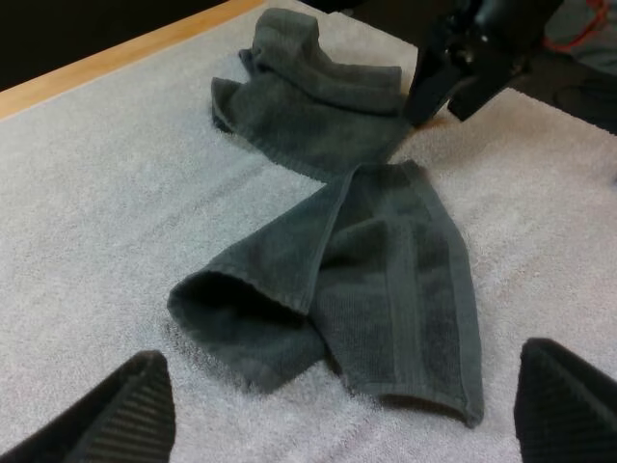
Prompt: What distance is pixel (429, 265) from the camera at? Tell me briefly.
Response: About 0.481 metres from the camera.

Prompt: Along the viewing direction, how far away is pixel (486, 174)? Answer in a sentence.
Response: It's roughly 0.566 metres from the lens.

Prompt: What's the spatial distance between pixel (429, 265) and pixel (67, 73)? Tell me briefly.
Response: ~0.472 metres

Prompt: what is distance of pixel (265, 323) to the camera
Tell me briefly.
Response: Approximately 0.432 metres.

